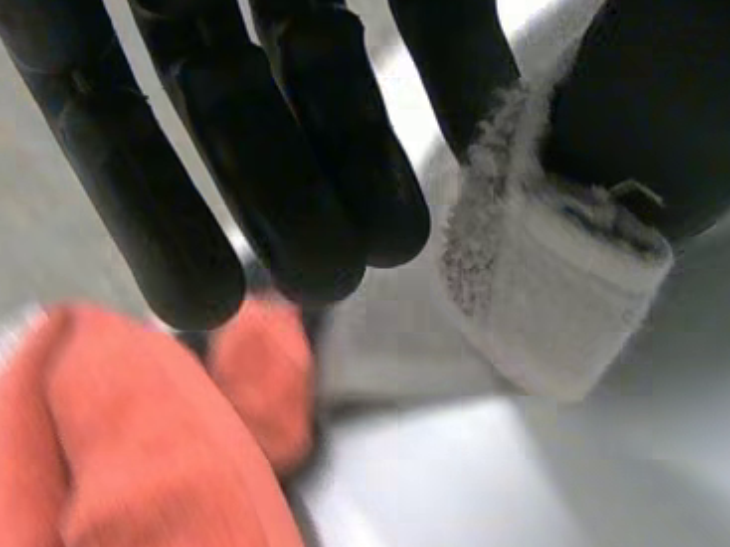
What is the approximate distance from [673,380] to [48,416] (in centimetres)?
27.4

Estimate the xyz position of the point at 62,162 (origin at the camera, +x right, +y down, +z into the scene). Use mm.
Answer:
(-255, -94, 675)

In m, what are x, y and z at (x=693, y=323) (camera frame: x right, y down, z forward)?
(0.114, 0.017, 0.266)

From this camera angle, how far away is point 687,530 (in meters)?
0.219

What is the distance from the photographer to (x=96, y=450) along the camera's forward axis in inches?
13.74

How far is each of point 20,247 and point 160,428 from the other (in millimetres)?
410

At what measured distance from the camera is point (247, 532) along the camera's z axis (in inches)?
11.41

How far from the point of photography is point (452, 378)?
33.7 cm

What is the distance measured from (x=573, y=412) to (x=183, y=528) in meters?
0.154

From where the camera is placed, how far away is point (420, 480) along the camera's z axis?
1.016ft

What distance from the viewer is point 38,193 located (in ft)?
2.209

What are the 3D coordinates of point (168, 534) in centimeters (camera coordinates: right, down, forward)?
(-7.5, 10.0, 29.9)

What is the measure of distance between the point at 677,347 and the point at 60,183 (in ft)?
1.841

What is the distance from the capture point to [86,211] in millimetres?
691

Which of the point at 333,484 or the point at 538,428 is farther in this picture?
the point at 333,484

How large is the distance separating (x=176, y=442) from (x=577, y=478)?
0.163m

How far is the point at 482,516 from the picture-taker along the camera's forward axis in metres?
0.276

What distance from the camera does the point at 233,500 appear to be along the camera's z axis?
0.297 m

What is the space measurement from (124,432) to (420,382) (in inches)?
5.22
